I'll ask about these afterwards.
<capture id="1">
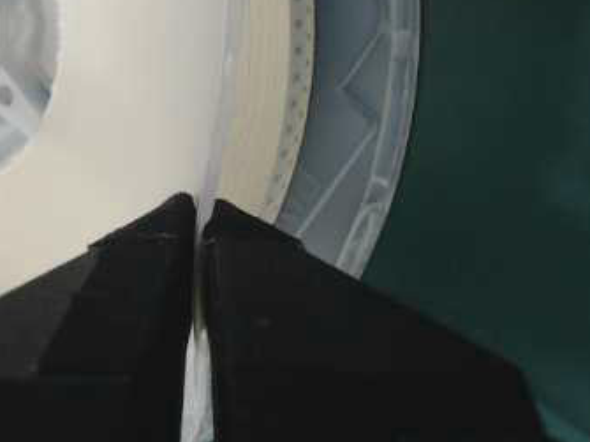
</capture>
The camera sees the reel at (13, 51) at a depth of 20 cm.
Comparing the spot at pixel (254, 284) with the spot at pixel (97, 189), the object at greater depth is the spot at pixel (97, 189).
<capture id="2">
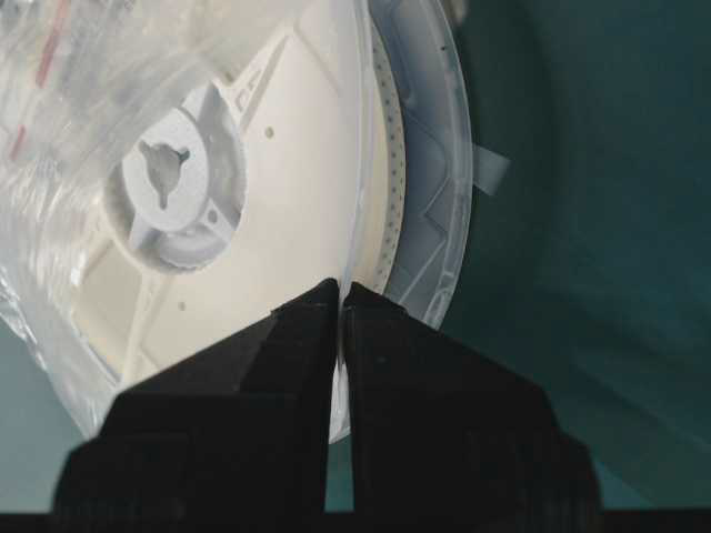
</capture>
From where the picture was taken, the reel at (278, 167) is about 19 cm away.
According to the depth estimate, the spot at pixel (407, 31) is 16 cm from the camera.
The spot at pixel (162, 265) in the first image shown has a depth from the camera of 12 cm.
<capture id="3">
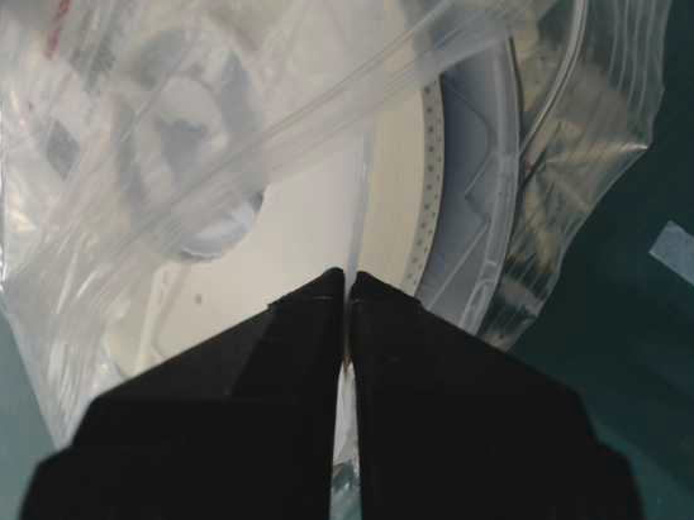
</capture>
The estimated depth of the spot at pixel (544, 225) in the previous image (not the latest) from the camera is 15 cm.
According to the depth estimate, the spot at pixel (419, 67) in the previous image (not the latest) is 16 cm from the camera.
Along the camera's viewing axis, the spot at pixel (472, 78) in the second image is 16 cm out.
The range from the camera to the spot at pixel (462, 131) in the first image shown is 16 cm.
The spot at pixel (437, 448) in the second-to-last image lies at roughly 8 cm from the camera.
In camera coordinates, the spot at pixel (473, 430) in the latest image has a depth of 8 cm.
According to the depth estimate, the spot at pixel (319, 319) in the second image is 12 cm from the camera.
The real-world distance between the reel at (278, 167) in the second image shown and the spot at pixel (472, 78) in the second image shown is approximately 6 cm.
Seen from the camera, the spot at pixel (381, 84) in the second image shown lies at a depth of 17 cm.
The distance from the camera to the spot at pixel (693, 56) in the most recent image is 14 cm.
